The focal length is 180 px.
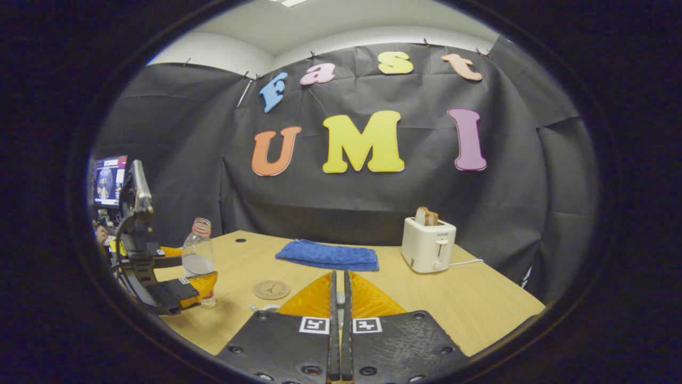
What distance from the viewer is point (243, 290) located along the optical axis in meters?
0.32

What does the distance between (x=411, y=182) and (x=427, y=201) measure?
0.11 metres

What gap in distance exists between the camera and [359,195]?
69.8cm

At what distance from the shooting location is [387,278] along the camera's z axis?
16.88 inches

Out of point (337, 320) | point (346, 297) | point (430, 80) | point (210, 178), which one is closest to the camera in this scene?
point (337, 320)

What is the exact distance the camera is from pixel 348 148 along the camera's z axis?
723 millimetres

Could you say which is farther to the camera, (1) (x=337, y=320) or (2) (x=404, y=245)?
(2) (x=404, y=245)

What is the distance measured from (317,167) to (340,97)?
0.43 meters

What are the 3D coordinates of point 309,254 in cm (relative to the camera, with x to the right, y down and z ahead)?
(-11.7, 23.4, 56.4)

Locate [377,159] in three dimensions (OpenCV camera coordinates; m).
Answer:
(0.143, -0.171, 0.678)

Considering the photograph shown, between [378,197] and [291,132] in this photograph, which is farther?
[291,132]

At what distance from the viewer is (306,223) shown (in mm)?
774

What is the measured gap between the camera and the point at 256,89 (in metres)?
1.00

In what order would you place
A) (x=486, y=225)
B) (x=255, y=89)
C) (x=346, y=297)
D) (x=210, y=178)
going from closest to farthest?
(x=346, y=297)
(x=486, y=225)
(x=210, y=178)
(x=255, y=89)

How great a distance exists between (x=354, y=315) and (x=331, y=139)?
774 millimetres

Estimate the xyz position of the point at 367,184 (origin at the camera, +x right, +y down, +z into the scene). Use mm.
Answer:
(101, -51, 689)

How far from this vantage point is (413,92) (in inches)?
24.31

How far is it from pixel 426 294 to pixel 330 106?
94.4cm

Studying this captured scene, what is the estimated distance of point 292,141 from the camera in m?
0.83

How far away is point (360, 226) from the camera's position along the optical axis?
70.4 centimetres

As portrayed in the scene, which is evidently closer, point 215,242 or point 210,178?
point 215,242

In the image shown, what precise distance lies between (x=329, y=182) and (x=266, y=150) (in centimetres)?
45.9

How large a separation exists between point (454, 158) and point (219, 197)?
4.302 feet
